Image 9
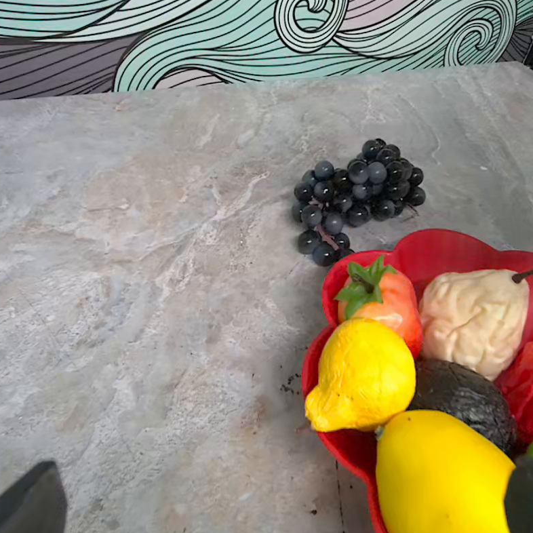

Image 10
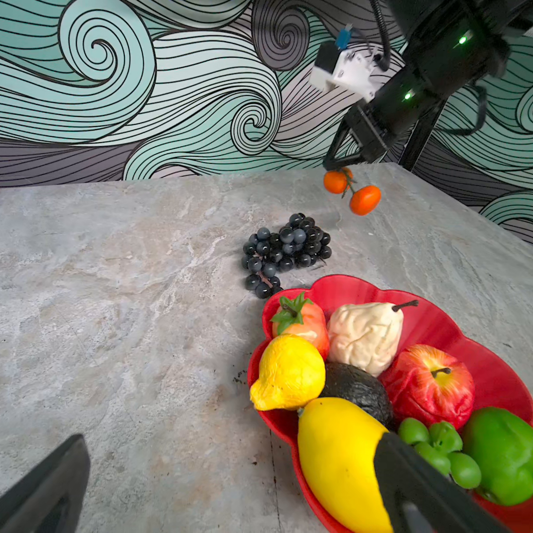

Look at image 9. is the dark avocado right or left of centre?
right
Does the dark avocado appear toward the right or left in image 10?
right
